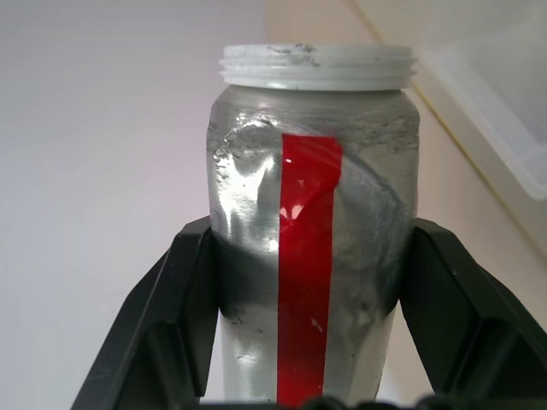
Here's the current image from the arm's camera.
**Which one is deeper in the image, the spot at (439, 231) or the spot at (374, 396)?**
the spot at (374, 396)

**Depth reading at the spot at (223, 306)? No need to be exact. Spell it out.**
nine centimetres

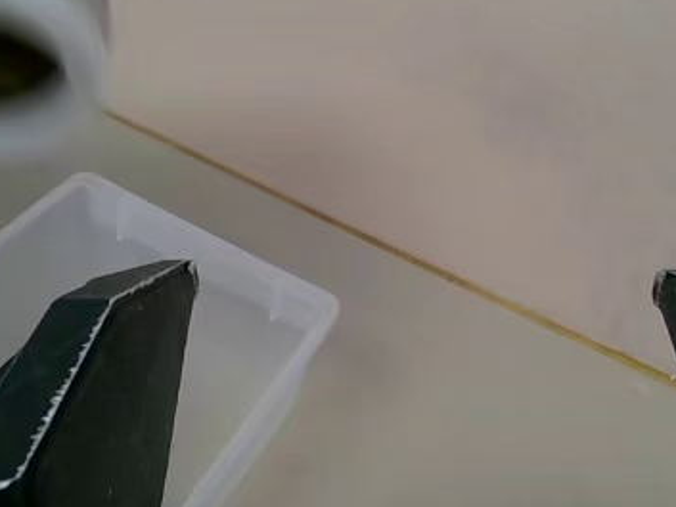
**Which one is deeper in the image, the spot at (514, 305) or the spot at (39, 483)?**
the spot at (514, 305)

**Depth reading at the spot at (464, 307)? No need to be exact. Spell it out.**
twenty-eight centimetres

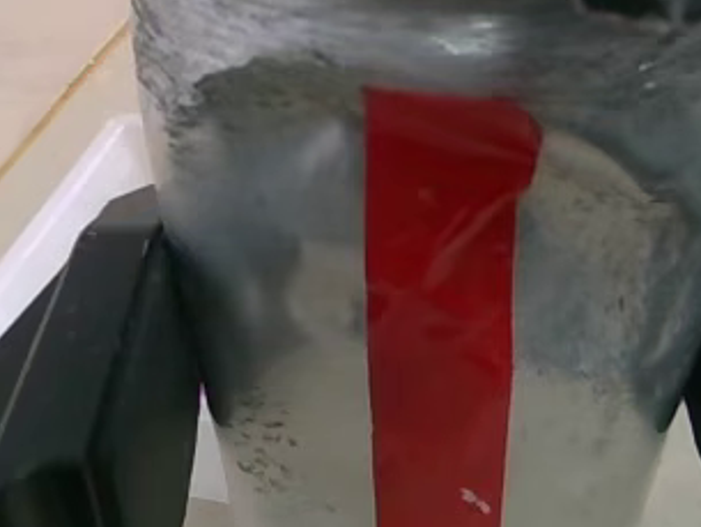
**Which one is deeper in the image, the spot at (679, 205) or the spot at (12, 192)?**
the spot at (12, 192)

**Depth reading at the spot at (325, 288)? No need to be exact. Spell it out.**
seven centimetres

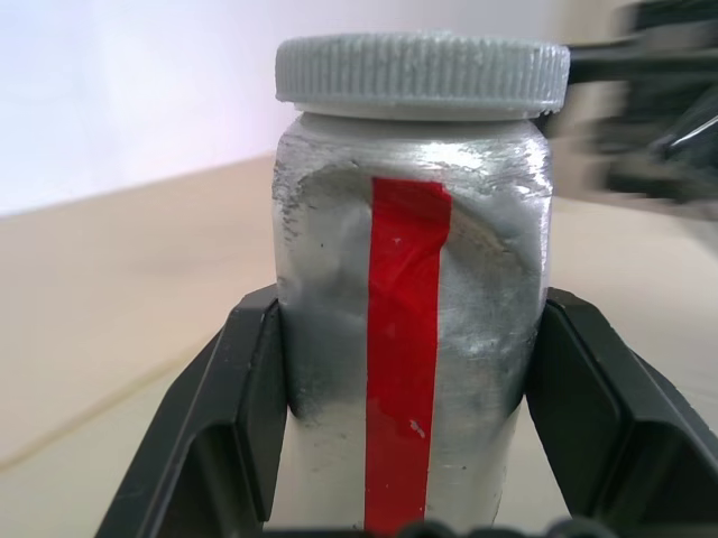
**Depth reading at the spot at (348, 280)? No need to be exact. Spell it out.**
seven centimetres

